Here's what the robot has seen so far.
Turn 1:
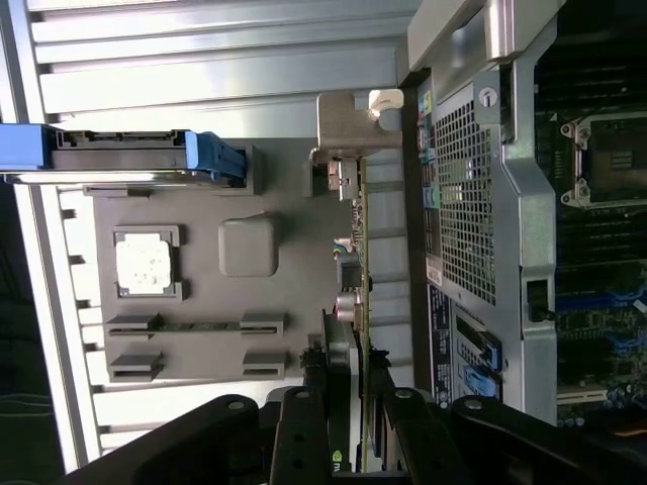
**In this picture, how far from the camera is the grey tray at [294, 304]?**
0.347 m

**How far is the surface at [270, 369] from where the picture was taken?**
0.335 m

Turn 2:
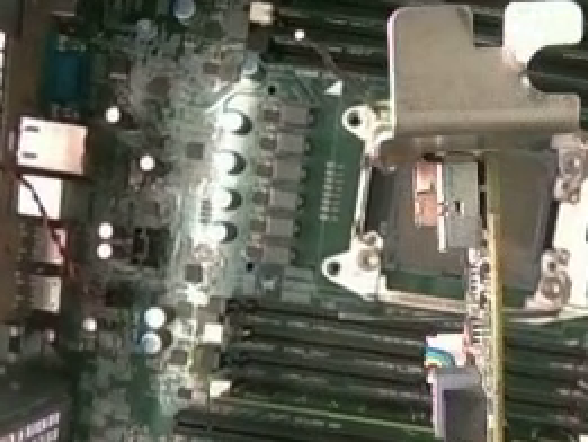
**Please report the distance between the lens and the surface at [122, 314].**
0.354 m

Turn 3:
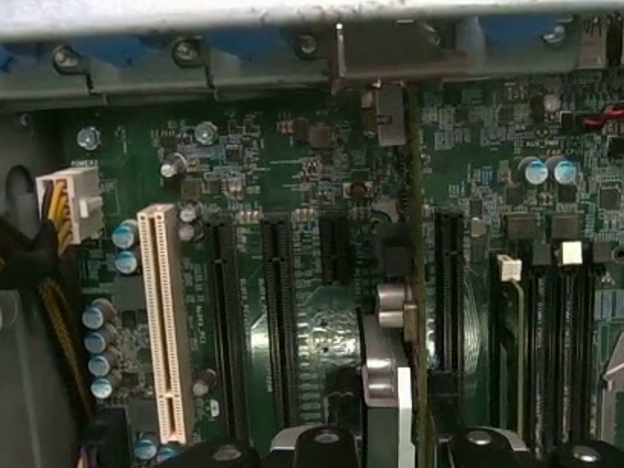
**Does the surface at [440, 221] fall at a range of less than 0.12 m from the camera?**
nope

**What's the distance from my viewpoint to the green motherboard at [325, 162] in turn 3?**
0.211 m

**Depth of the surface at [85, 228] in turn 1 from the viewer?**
0.341 m

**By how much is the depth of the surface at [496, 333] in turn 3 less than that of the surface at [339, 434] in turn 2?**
0.120 m

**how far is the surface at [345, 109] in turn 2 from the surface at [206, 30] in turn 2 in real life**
0.060 m

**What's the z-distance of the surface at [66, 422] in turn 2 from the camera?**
0.351 m

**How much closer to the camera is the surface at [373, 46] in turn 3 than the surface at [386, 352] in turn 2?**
0.238 m

